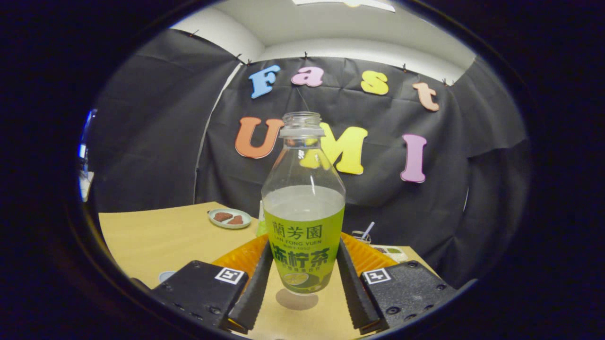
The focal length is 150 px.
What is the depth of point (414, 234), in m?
0.603
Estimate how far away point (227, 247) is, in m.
0.404
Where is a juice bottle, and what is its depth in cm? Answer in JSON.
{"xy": [303, 188], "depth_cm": 9.2}
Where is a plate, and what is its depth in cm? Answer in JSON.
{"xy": [234, 211], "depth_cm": 70.5}
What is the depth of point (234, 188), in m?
0.842
